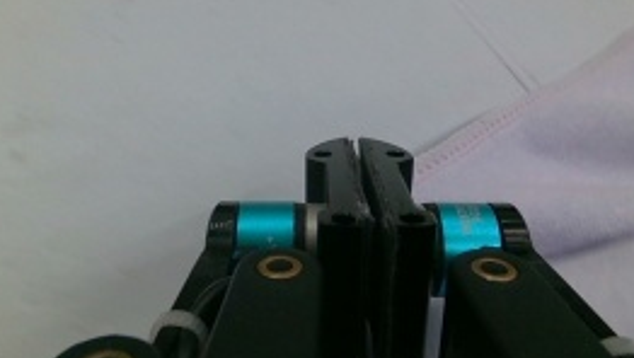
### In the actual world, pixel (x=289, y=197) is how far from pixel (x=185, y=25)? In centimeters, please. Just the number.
6.8

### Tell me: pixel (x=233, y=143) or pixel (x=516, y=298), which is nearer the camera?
pixel (x=516, y=298)

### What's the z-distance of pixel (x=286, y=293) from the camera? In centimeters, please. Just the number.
6.6

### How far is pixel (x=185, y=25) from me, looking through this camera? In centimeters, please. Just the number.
16.5

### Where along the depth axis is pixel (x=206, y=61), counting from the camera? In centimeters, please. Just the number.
15.9

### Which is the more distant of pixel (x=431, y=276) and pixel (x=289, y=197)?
pixel (x=289, y=197)

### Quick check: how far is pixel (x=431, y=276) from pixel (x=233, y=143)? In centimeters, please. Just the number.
8.1

